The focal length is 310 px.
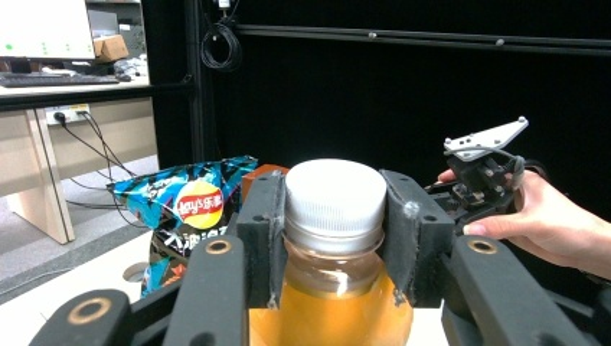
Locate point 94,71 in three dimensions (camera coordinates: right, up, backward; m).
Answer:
(-1.200, 0.578, -1.771)

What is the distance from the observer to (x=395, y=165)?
1.155m

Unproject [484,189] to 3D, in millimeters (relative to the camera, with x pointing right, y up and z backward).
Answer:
(179, -17, -307)

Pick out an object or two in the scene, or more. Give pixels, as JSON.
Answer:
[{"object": "white cap", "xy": [333, 195]}]

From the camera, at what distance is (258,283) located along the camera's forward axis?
7.6cm

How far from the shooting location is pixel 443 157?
3.506 ft

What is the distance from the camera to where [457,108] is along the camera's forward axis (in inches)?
39.40

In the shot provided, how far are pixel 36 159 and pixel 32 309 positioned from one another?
1.248 metres

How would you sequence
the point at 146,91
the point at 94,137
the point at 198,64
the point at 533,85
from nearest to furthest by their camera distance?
the point at 533,85 < the point at 146,91 < the point at 198,64 < the point at 94,137

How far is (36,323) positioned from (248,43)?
1.144 metres

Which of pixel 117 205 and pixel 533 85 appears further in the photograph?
pixel 117 205

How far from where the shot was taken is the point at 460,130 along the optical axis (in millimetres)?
1016

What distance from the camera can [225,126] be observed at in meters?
1.474

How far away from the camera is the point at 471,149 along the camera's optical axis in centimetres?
30.0

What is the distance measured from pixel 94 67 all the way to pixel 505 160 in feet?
6.917

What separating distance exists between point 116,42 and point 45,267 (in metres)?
1.231

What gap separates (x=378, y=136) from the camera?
1.152 metres

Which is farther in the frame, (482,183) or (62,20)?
(62,20)
